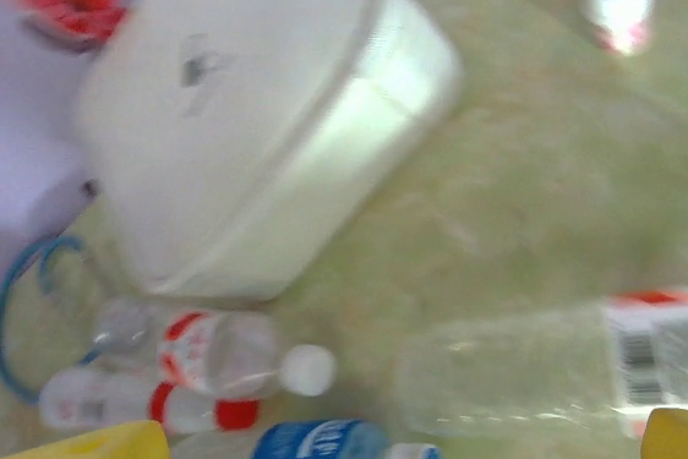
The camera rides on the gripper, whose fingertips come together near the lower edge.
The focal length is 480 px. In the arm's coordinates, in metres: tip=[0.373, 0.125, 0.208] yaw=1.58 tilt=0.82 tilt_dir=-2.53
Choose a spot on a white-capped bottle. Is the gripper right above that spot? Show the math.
White-capped bottle: at (227, 355)
Where the gripper would land: (595, 382)
Error right in the image ~ -0.217 m
Error up in the image ~ 0.020 m
Image right, in the arm's axes = (cos(yaw), sin(yaw)) = (cos(1.58), sin(1.58)) = (-0.009, 1.000)
Image up, in the arm's axes = (-sin(yaw), cos(yaw)) = (-1.000, -0.009)
Move = error right * image right + error up * image up = -0.217 * (-0.009, 1.000) + 0.020 * (-1.000, -0.009) = (-0.018, -0.217) m
Goal = tip + move = (0.373, 0.125) + (-0.018, -0.217) = (0.355, -0.092) m
Length of the move = sqrt((-0.018)**2 + (-0.217)**2) = 0.218 m
Lined up (within 0.02 m)? 0.218 >= 0.02, so no
